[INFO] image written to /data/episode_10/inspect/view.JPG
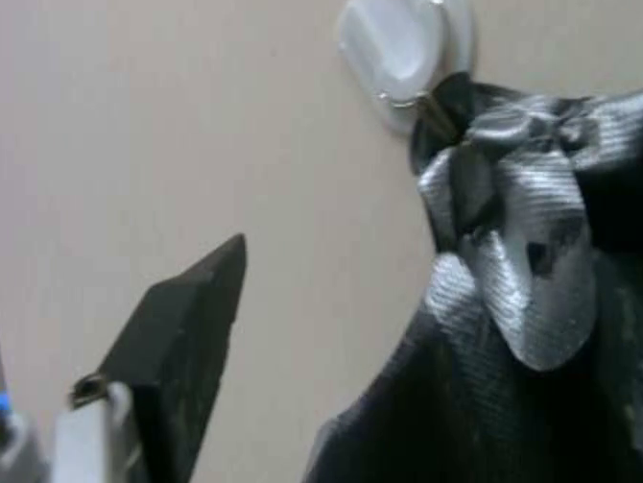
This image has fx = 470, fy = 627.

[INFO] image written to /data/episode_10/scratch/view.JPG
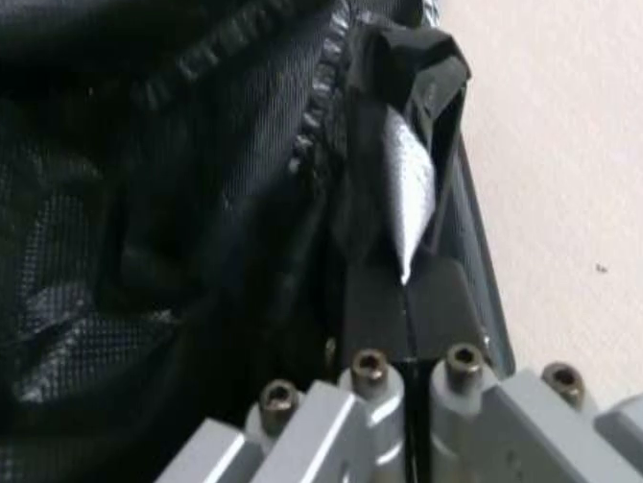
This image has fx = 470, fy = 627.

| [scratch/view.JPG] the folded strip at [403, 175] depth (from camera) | 11.9 cm. |
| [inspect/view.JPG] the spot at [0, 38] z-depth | 54.8 cm. |
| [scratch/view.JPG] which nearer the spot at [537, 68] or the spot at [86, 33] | The spot at [86, 33]. |
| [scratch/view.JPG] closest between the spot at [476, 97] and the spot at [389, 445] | The spot at [389, 445]. |
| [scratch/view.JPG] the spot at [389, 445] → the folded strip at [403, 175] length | 5.2 cm. |
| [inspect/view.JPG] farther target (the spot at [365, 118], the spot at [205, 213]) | The spot at [205, 213]. |
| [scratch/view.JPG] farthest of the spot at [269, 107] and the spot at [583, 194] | The spot at [583, 194]. |
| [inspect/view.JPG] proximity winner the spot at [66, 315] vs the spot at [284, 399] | The spot at [284, 399]. |
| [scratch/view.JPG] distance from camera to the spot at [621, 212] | 21.7 cm. |
